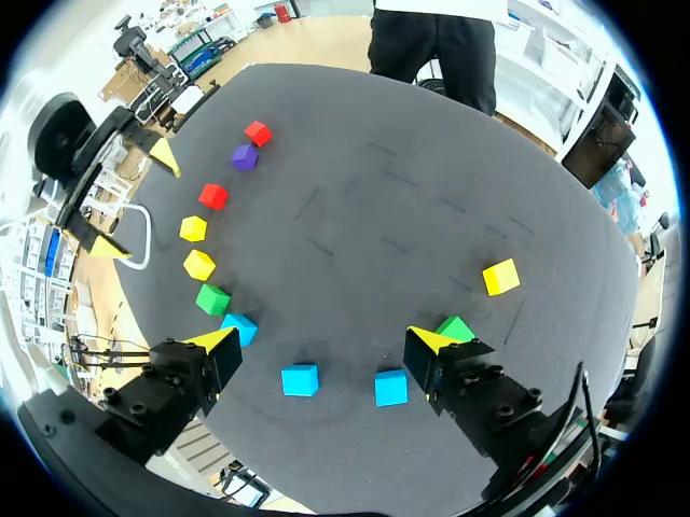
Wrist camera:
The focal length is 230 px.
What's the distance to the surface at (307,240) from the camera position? 27.8 cm.
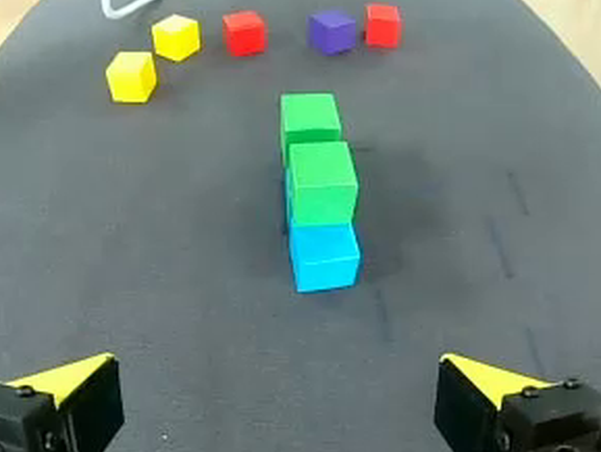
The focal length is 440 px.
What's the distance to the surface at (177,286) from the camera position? 23.2 cm.
